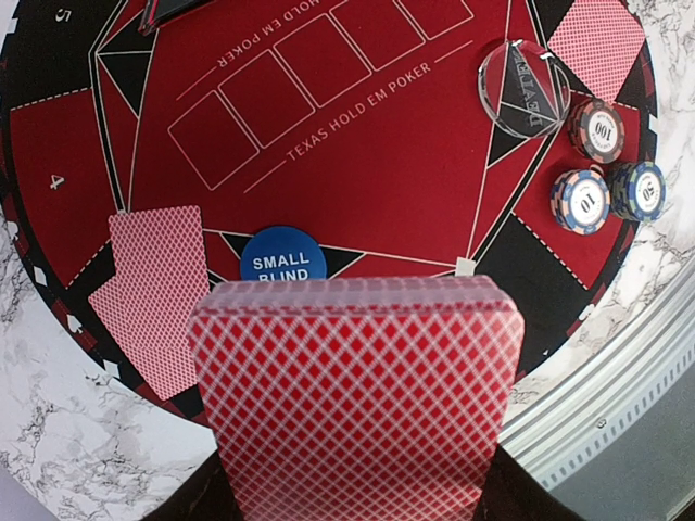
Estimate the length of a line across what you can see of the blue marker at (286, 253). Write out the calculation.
Actual size: about 4.5 cm
Opposite edges: (242, 253), (323, 253)
Size in pixels = 323 - 242 = 81 px
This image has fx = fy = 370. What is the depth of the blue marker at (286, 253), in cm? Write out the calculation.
Depth = focal length * actual size / size in pixels = 370 * 4.5 / 81 = 20.6 cm
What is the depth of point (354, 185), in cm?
19.6
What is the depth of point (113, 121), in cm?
17.4
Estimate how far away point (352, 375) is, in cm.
6.5
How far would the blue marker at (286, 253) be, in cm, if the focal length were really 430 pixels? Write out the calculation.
Depth = focal length * actual size / size in pixels = 430 * 4.5 / 81 = 23.9 cm
